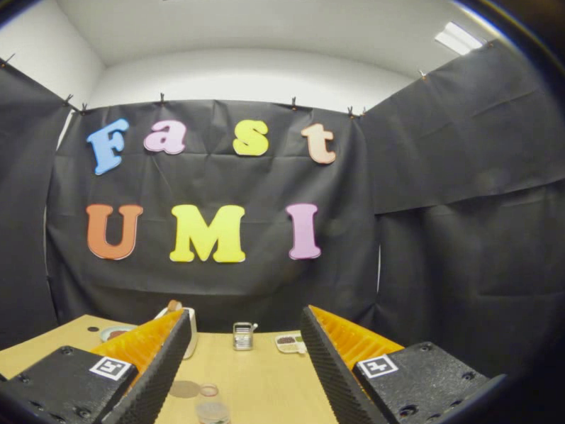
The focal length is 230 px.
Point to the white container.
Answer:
(193,330)

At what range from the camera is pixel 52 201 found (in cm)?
83.5

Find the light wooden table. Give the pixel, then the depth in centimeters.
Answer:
(267,389), 43.4 centimeters

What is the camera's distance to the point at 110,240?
89.7 centimetres

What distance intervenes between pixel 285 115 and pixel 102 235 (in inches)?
50.24

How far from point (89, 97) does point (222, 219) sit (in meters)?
2.113

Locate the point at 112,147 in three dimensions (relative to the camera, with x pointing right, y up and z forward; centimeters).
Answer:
(-95.3, 44.5, 102.6)

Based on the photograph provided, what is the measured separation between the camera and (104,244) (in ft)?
2.902

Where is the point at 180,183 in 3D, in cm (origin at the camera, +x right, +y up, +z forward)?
(-49.0, 16.5, 104.4)

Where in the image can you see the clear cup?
(208, 389)

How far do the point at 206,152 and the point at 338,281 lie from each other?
3.285ft

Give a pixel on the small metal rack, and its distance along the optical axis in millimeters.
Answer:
(244, 336), 687 millimeters

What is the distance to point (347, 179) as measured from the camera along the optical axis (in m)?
1.225

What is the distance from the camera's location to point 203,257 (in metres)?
0.970

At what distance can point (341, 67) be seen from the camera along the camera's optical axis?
6.144 ft

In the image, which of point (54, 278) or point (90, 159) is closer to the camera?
point (54, 278)

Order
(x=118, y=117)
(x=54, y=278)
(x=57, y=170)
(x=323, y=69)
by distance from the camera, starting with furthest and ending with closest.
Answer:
(x=323, y=69) > (x=118, y=117) > (x=57, y=170) > (x=54, y=278)

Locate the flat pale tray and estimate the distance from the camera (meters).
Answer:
(289, 342), 0.696 meters

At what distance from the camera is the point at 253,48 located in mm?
1778

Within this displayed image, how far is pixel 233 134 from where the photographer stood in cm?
117.5

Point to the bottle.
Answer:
(214, 417)

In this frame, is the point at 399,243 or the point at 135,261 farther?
the point at 399,243

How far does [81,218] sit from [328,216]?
4.309 feet
